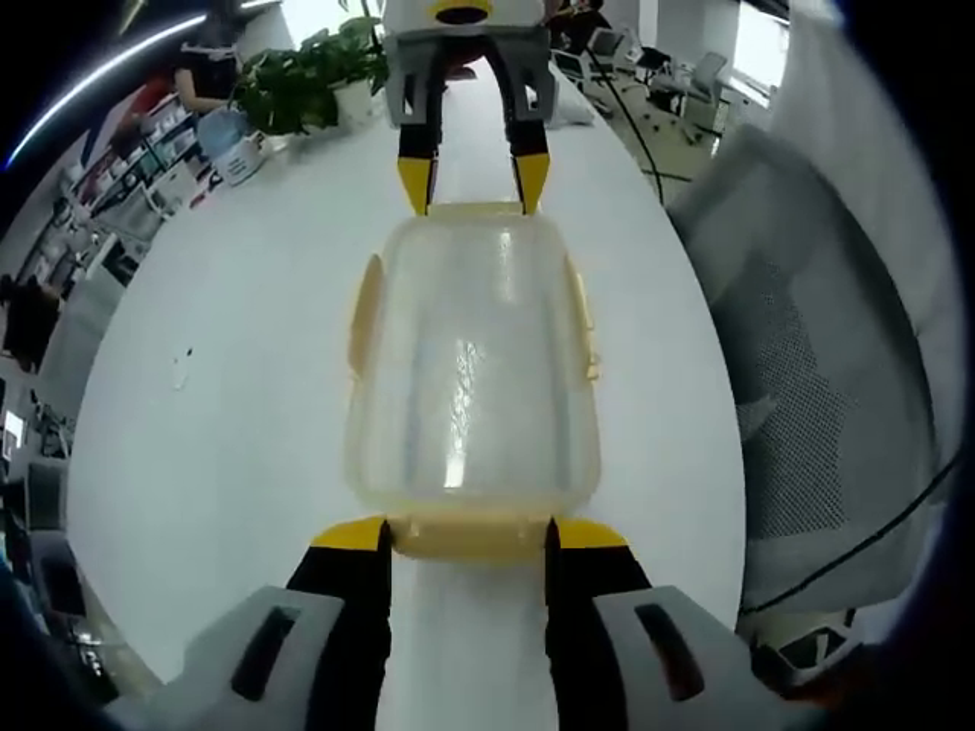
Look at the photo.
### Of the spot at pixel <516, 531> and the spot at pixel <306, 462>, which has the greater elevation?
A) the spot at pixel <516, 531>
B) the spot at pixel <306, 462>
A

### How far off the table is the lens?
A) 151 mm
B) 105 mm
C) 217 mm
C

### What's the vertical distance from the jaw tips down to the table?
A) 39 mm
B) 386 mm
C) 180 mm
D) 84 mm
D

